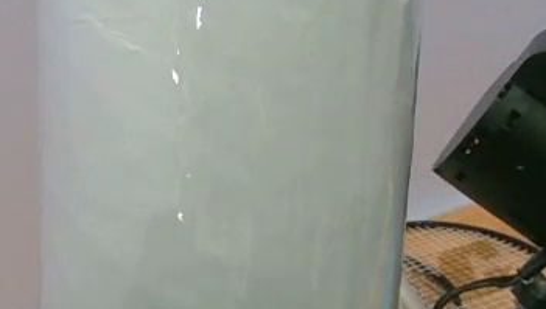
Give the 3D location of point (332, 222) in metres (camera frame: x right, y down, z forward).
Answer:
(0.008, 0.009, 0.091)

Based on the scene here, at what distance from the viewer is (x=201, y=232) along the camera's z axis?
86mm

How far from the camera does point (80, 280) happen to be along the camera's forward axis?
0.090 meters

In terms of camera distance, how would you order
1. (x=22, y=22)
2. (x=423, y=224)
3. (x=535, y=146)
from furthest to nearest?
(x=423, y=224), (x=22, y=22), (x=535, y=146)

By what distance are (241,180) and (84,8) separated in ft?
0.101

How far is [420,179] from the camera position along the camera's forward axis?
0.761 meters

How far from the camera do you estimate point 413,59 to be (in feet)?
0.335

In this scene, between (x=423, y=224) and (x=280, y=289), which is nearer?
(x=280, y=289)

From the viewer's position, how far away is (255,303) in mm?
87

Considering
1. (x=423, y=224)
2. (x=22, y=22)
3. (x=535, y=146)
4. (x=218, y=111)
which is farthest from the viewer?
(x=423, y=224)

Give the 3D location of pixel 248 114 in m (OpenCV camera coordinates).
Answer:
(-0.003, -0.005, 0.087)

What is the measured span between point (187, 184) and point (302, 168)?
0.59 inches

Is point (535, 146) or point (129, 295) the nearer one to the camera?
point (129, 295)

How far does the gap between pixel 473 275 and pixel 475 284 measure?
0.040m

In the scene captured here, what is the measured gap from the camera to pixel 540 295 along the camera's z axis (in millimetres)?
266

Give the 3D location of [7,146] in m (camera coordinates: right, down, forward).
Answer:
(-0.257, -0.008, 0.638)

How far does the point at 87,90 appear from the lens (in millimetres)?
90

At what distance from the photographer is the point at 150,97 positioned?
0.284ft

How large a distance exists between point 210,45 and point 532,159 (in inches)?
7.46

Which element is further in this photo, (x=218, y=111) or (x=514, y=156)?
(x=514, y=156)

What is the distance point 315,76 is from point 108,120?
2.7 centimetres

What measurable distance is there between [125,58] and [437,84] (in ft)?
2.241

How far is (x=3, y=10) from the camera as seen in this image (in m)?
0.610
